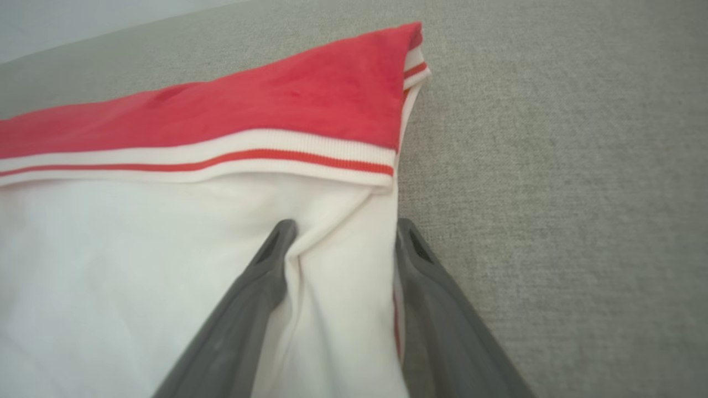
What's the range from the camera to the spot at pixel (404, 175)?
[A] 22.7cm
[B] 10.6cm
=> [B] 10.6cm
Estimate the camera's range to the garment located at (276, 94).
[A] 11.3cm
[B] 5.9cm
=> [A] 11.3cm
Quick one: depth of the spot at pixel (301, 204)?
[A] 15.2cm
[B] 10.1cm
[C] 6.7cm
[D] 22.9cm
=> [B] 10.1cm
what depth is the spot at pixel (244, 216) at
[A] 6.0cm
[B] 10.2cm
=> [B] 10.2cm
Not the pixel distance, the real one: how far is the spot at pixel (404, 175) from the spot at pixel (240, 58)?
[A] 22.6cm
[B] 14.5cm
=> [B] 14.5cm
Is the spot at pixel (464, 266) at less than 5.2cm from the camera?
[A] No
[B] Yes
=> [A] No
